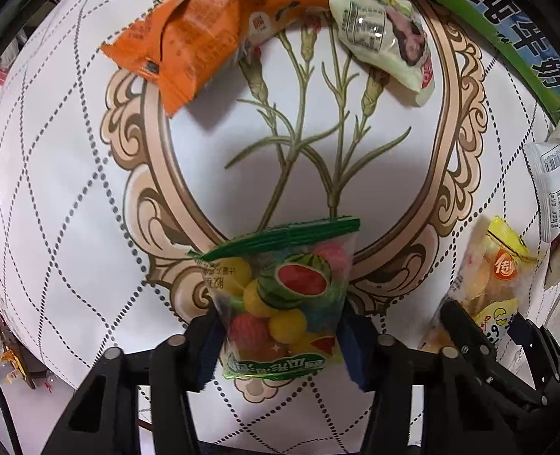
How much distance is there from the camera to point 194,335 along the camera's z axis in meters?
0.076

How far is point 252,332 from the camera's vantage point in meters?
0.085

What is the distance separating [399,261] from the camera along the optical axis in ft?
0.358

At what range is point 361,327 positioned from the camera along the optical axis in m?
0.081

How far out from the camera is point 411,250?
108 millimetres

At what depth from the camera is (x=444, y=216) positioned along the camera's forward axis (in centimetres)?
10.6

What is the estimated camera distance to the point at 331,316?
86 millimetres

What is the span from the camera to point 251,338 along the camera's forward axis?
0.280ft

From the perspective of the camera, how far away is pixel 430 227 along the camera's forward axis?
10.7 cm

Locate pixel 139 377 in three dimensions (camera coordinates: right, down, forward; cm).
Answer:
(-4.8, 5.1, 5.6)
